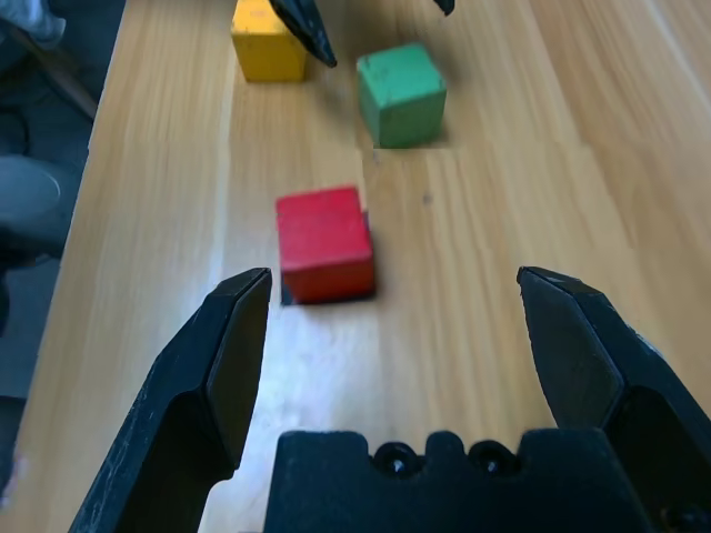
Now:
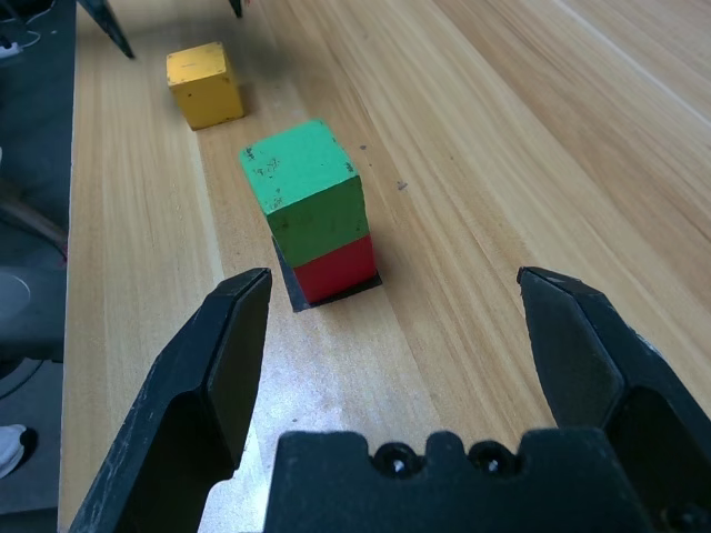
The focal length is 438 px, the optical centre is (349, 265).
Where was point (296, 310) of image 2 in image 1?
[282, 304]
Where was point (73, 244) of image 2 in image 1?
[90, 173]
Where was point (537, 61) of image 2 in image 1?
[621, 90]
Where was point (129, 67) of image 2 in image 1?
out of view
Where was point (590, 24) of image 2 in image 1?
[699, 58]
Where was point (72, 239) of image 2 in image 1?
[90, 167]
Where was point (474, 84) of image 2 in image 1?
[542, 101]
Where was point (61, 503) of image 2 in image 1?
[22, 429]
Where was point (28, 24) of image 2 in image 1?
out of view
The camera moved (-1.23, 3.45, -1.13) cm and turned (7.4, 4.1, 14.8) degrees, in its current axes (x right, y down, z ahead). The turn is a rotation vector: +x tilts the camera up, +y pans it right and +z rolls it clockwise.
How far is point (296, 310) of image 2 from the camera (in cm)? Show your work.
In image 1: (282, 304)
Lens distortion: small
With the camera's turn undone = (282, 304) rotated by (-7.4, -4.1, -14.8) degrees = (268, 383)
Disparity in y = 383 - 310 = 73 px
Pixels from centre = 383 - 265 = 118 px
Depth = (focal length * move down - pixels from centre * move ahead) / disparity = (438 * 3.45 - 118 * (-1.13)) / 73 = (1511.1 - (-133.34)) / 73 = 1644.44 / 73 = 22.5 cm
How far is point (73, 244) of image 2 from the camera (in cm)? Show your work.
In image 1: (90, 173)
Lens distortion: small
With the camera's turn undone = (90, 173) rotated by (-7.4, -4.1, -14.8) degrees = (40, 303)
Disparity in y = 303 - 244 = 59 px
Pixels from centre = 303 - 265 = 38 px
Depth = (focal length * move down - pixels from centre * move ahead) / disparity = (438 * 3.45 - 38 * (-1.13)) / 59 = (1511.1 - (-42.94)) / 59 = 1554.04 / 59 = 26.3 cm
